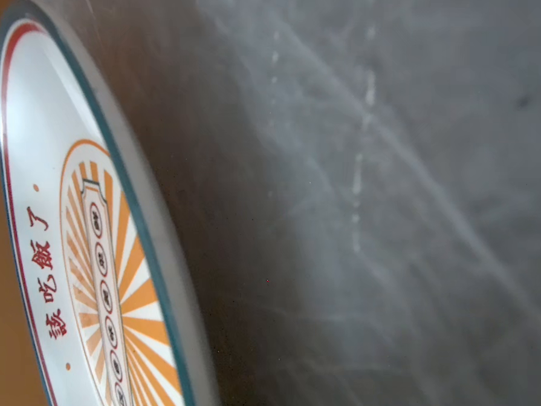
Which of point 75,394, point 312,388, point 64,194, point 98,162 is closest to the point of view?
point 312,388

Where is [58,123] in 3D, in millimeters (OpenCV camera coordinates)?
(-81, -28, 150)

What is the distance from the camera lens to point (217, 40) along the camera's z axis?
8.4cm

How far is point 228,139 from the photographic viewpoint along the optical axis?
0.280 ft

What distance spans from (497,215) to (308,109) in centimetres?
3.1

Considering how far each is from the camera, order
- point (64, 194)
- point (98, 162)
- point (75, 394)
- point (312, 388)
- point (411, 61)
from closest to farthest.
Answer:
point (411, 61), point (312, 388), point (98, 162), point (64, 194), point (75, 394)

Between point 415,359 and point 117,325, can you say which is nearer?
point 415,359

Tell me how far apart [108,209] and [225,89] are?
0.231 ft

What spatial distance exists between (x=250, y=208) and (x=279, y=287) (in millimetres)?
16

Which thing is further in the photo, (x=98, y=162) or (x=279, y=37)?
(x=98, y=162)

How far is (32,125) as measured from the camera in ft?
0.536

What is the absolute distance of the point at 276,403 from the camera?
0.272 ft

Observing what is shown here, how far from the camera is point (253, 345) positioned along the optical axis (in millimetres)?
87

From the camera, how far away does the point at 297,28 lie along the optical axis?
67mm

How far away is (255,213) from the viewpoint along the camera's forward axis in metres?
0.081

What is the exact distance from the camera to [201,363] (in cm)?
6.6

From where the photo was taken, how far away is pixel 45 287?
20.3 cm

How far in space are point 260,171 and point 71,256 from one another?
14.4 cm

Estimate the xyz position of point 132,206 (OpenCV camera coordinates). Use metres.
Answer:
(-0.025, 0.001, 0.070)

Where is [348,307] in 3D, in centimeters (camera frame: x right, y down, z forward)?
(1.2, 1.6, 6.5)

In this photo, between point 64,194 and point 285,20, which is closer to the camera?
point 285,20

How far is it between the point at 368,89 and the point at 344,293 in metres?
0.028

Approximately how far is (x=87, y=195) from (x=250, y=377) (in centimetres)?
9.6
